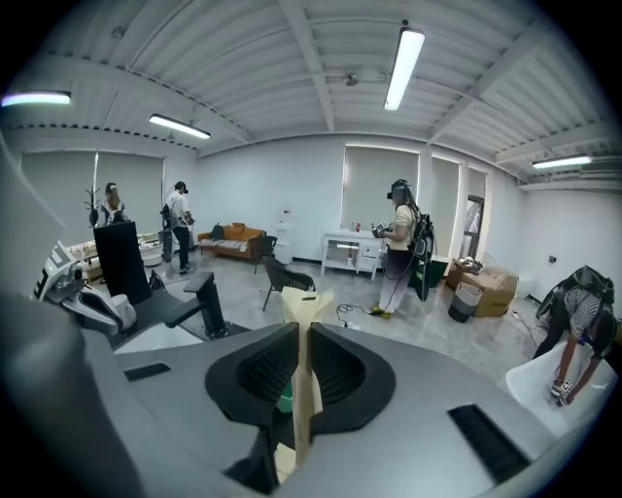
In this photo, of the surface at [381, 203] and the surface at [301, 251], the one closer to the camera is the surface at [381, 203].
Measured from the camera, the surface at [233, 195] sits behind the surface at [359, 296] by 1.29 meters.
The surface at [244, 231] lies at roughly 3.31 meters from the camera.
